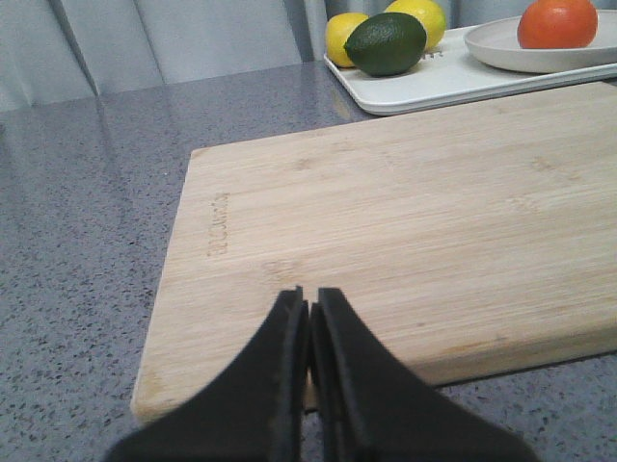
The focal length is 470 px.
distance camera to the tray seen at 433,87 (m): 0.462
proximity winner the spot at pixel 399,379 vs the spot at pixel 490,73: spot at pixel 399,379
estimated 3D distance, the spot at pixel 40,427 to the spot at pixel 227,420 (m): 0.156
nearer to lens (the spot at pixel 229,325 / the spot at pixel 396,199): spot at pixel 229,325
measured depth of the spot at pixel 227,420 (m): 0.061
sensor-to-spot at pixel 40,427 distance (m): 0.177
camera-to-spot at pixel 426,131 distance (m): 0.335
